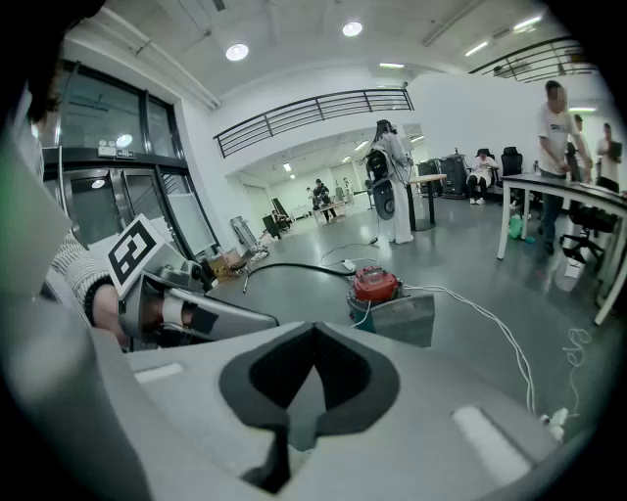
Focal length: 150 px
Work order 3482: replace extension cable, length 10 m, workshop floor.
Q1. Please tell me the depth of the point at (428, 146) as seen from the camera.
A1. approximately 309 cm

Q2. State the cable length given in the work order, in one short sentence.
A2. The cable length is 10 m.

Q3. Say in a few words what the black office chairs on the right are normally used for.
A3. Sitting at a desk

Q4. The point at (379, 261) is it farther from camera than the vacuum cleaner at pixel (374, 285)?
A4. yes

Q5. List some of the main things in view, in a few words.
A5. People, tables, chairs, cables, railing, glass doors

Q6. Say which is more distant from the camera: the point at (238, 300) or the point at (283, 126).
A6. the point at (283, 126)

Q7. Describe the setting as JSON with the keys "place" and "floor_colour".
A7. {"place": "large indoor workspace", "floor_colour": "grey"}

